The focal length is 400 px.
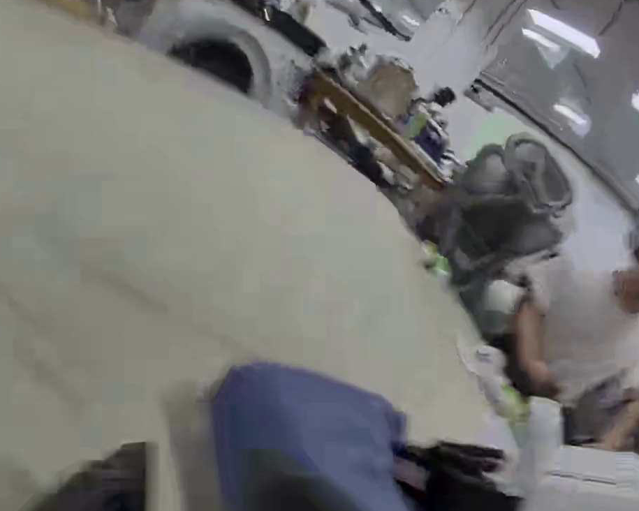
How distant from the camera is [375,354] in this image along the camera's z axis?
43.7 centimetres

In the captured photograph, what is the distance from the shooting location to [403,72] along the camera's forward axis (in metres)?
1.544

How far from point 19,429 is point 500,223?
1.589 meters

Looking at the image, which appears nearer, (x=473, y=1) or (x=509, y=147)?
(x=509, y=147)

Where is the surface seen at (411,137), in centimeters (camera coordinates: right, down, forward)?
(46.6, -55.6, 188.3)

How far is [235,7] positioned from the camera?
1.088 metres

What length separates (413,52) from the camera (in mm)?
6335

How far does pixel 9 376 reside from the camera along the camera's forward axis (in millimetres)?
131

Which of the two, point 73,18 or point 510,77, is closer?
point 73,18

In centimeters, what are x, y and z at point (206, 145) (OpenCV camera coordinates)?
(-14.4, -14.7, 49.9)

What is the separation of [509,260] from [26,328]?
5.419ft

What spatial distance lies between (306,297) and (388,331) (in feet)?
0.525

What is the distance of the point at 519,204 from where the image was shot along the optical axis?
137.8cm

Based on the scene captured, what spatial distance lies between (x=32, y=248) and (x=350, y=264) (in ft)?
1.431

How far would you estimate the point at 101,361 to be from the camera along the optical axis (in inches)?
6.99

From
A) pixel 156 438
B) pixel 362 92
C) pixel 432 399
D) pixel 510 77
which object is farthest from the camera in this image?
pixel 510 77

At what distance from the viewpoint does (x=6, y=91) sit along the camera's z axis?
26.5 centimetres

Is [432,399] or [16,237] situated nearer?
[16,237]

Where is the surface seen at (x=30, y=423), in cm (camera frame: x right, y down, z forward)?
(-11.9, 7.4, 12.7)

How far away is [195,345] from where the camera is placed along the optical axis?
23.9 cm

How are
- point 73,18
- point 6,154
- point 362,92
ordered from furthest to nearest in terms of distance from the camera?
point 362,92
point 73,18
point 6,154

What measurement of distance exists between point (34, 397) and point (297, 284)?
29.1 cm

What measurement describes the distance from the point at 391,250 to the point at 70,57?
26.36 inches
